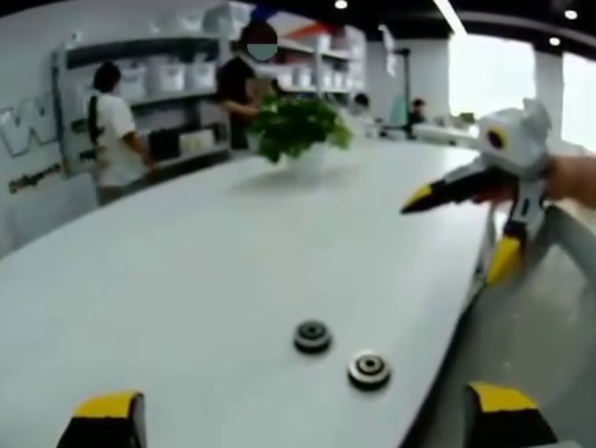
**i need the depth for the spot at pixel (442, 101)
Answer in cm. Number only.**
439.5

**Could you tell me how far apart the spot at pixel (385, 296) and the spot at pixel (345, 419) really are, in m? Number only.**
0.203

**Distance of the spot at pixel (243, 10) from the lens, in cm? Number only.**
248.8

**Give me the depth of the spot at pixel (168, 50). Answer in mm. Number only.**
2188

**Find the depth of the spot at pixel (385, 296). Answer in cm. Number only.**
39.3

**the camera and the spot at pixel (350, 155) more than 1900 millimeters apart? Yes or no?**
no

